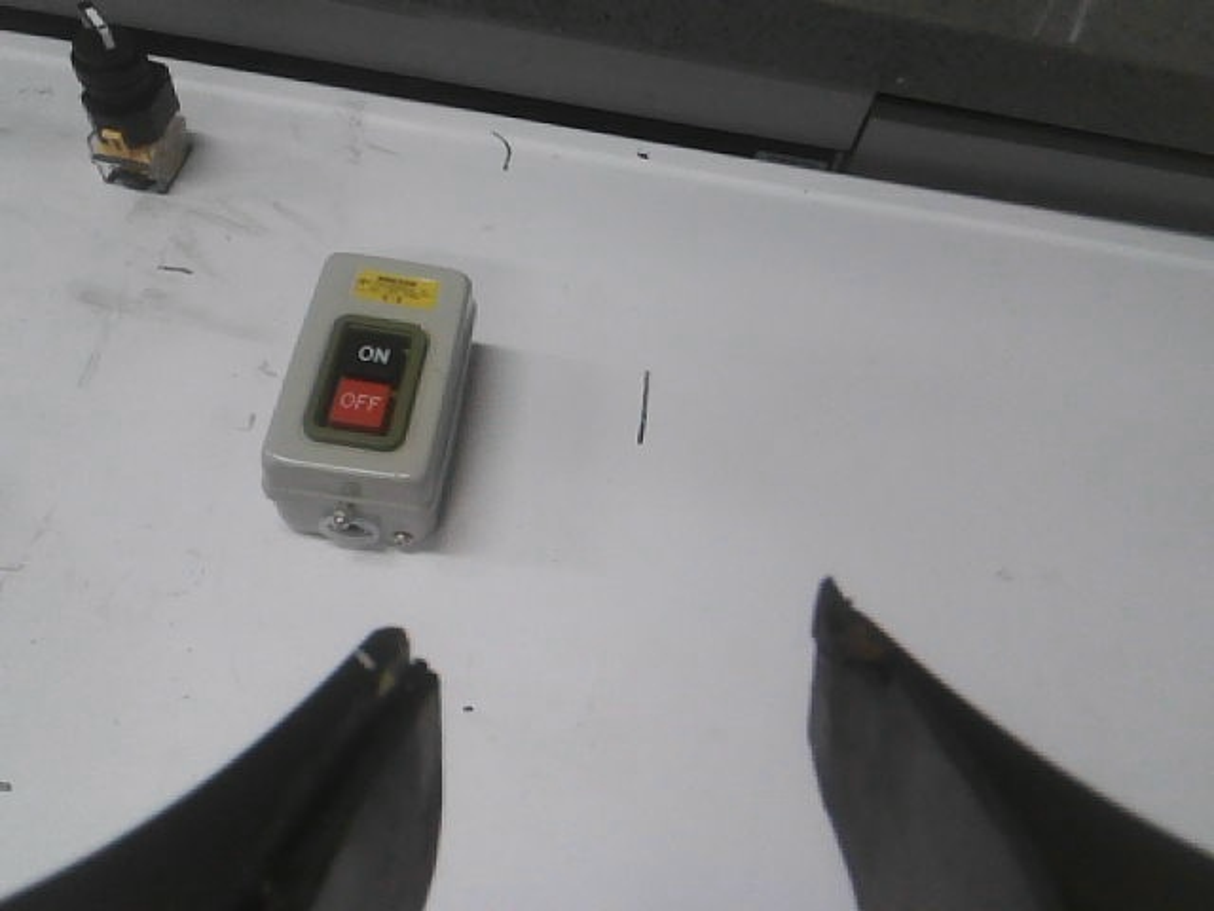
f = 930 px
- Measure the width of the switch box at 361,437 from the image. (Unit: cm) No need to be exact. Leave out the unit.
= 6
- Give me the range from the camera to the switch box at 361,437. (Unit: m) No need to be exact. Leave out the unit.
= 0.31
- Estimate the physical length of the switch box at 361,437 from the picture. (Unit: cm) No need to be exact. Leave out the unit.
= 11
